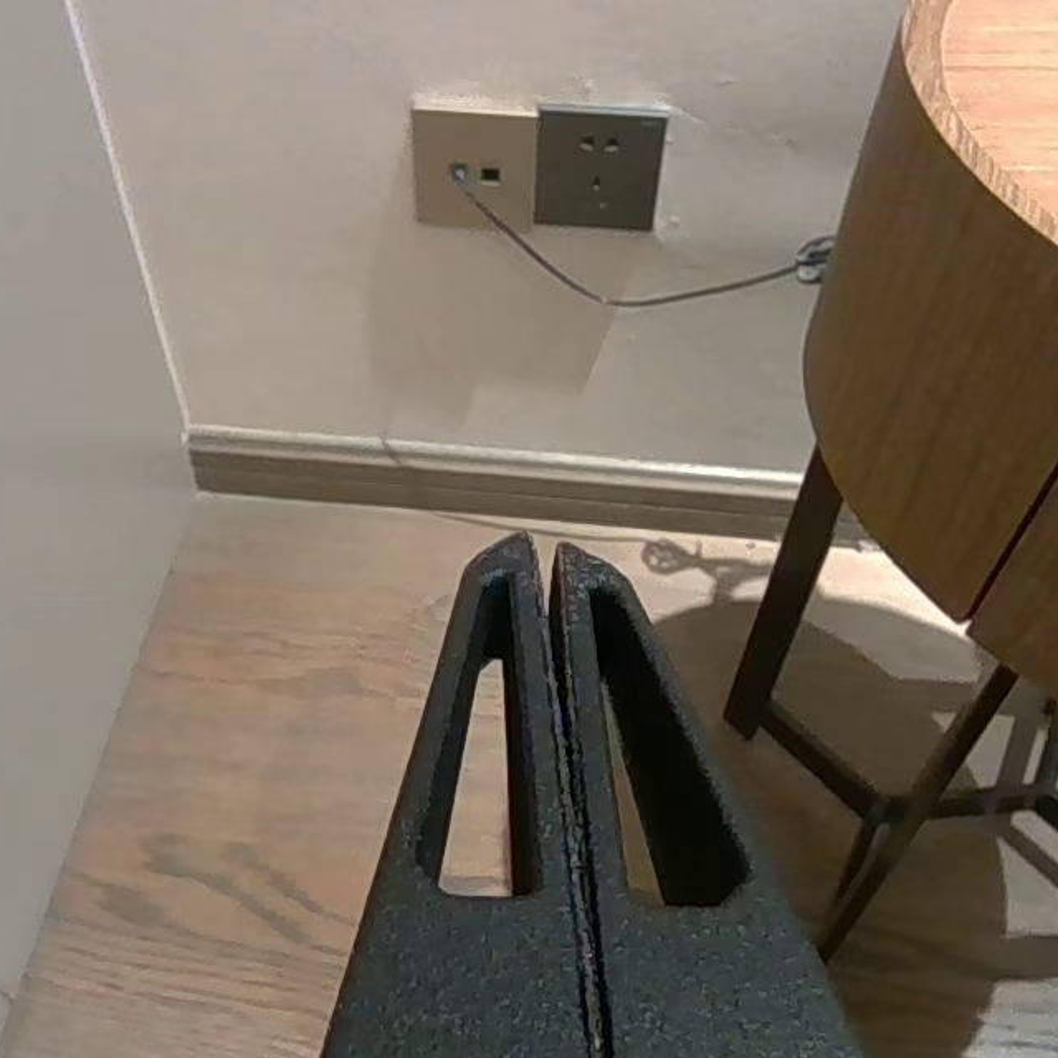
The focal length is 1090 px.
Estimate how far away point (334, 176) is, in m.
0.809
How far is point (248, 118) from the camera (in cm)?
77.6
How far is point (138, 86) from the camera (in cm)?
76.0
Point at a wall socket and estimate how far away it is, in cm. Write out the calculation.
Location: (597, 142)
Endpoints: (536, 162), (659, 170)
Apparent size = √((659 - 536)² + (170 - 162)²) = 123 px
Actual size ≈ 9.1 cm
Distance from the camera = focal length × actual size / apparent size = 1090 × 9.1 / 123 = 80.6 cm
